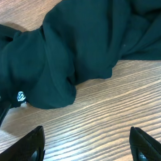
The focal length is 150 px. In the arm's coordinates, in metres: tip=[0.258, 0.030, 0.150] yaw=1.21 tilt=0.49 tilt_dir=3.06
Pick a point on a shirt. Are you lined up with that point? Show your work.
Shirt: pixel (96, 40)
Going straight down, the gripper lands at: (103, 103)
Offset right in the picture ≈ -0.009 m
Offset up in the picture ≈ 0.098 m
Picture right, in the arm's axes = (cos(yaw), sin(yaw)) = (cos(1.21), sin(1.21)) = (0.353, 0.936)
Picture up, in the arm's axes = (-sin(yaw), cos(yaw)) = (-0.936, 0.353)
Move = offset right * picture right + offset up * picture up = -0.009 * (0.353, 0.936) + 0.098 * (-0.936, 0.353) = (-0.095, 0.026) m
Target = tip + move = (0.258, 0.030) + (-0.095, 0.026) = (0.163, 0.056) m
Length of the move = sqrt((-0.095)^2 + 0.026^2) = 0.098 m
Lined up (within 0.02 m)? 0.098 >= 0.02, so no
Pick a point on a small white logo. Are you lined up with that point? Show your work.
Small white logo: pixel (20, 96)
Going straight down, the gripper lands at: (103, 103)
Offset right in the picture ≈ -0.133 m
Offset up in the picture ≈ 0.014 m
Picture right, in the arm's axes = (cos(yaw), sin(yaw)) = (cos(1.21), sin(1.21)) = (0.353, 0.936)
Picture up, in the arm's axes = (-sin(yaw), cos(yaw)) = (-0.936, 0.353)
Move = offset right * picture right + offset up * picture up = -0.133 * (0.353, 0.936) + 0.014 * (-0.936, 0.353) = (-0.060, -0.120) m
Target = tip + move = (0.258, 0.030) + (-0.060, -0.120) = (0.198, -0.090) m
Length of the move = sqrt((-0.060)^2 + (-0.120)^2) = 0.134 m
Lined up (within 0.02 m)? 0.134 >= 0.02, so no
